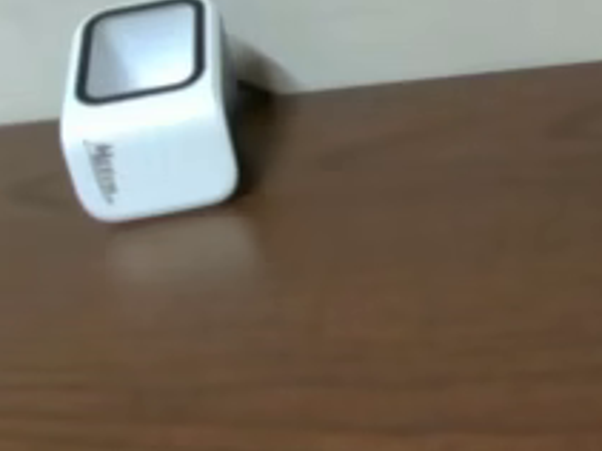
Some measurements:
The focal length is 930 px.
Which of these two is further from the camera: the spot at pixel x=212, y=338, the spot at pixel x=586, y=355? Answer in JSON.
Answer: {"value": "spot at pixel x=212, y=338"}
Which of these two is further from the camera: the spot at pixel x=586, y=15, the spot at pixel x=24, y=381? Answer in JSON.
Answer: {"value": "spot at pixel x=586, y=15"}
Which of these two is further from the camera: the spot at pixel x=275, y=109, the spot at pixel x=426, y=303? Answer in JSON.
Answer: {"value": "spot at pixel x=275, y=109"}
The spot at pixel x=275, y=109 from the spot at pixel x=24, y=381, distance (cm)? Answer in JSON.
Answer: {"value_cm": 25.7}
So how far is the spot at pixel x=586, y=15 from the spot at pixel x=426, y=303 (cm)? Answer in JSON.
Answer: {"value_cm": 26.0}
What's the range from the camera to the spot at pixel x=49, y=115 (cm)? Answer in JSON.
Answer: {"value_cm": 68.3}
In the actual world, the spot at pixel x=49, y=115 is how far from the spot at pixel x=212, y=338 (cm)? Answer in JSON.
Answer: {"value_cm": 32.7}
